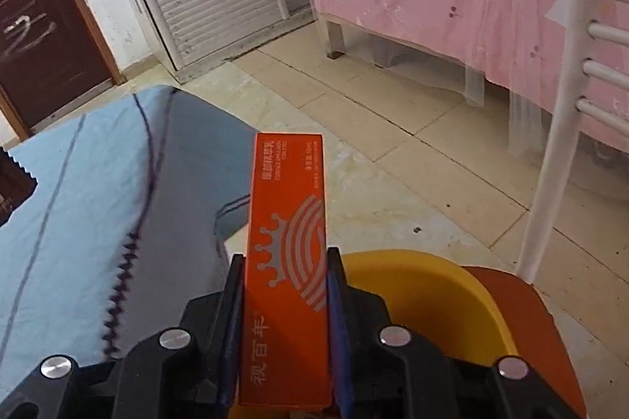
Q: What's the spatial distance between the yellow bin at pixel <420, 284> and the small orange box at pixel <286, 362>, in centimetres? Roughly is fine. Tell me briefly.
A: Close to 20 centimeters.
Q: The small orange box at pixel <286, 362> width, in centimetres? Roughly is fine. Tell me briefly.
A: 2 centimeters or so.
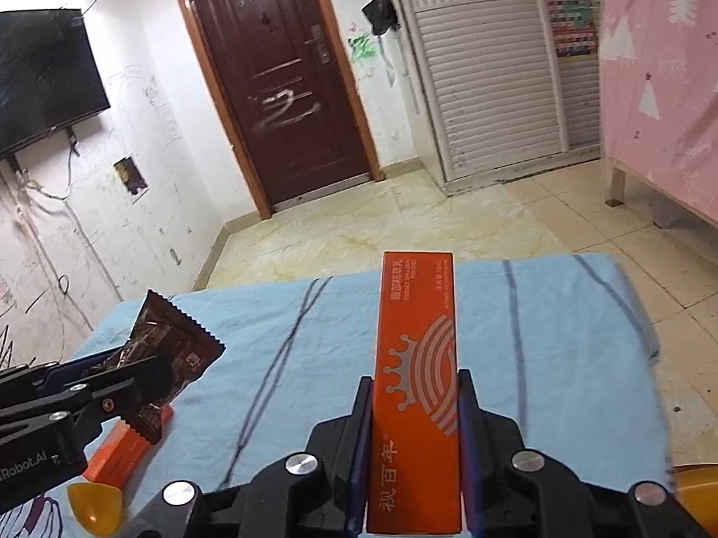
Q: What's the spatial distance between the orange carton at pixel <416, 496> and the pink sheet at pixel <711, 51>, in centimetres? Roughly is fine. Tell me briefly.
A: Close to 148 centimeters.
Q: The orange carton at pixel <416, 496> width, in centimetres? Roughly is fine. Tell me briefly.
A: 2 centimeters or so.
